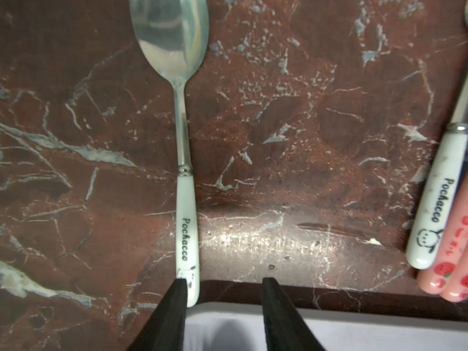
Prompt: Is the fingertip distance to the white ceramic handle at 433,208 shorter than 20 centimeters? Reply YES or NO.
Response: YES

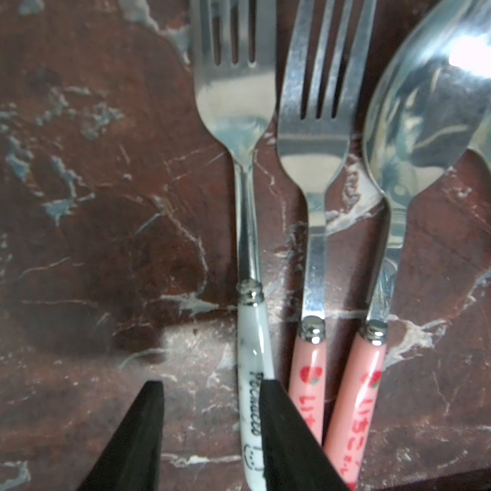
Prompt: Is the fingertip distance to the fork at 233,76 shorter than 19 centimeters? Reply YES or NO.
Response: YES

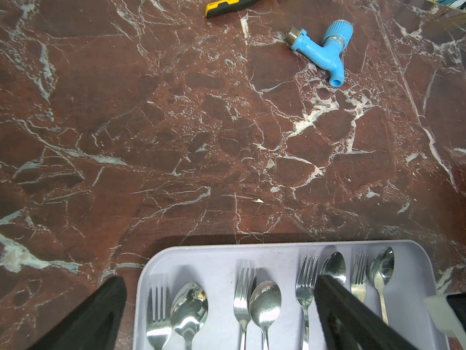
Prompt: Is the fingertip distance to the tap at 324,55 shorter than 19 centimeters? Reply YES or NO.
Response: NO

